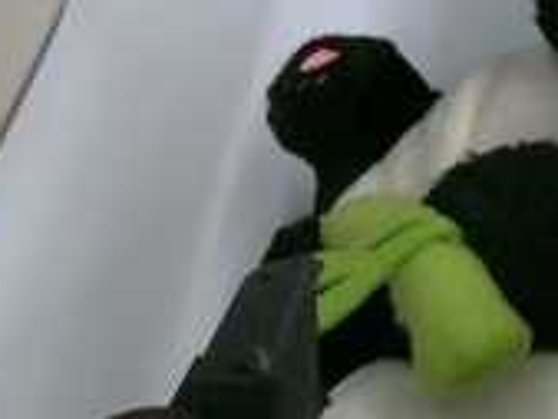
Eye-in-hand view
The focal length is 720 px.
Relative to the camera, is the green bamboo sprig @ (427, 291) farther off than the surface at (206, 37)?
no
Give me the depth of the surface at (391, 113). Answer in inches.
7.8 in
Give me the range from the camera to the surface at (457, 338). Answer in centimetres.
12.9 cm
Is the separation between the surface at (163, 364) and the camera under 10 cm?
no
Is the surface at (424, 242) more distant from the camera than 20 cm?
no
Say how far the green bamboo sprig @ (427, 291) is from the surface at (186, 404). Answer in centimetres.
7.3 cm
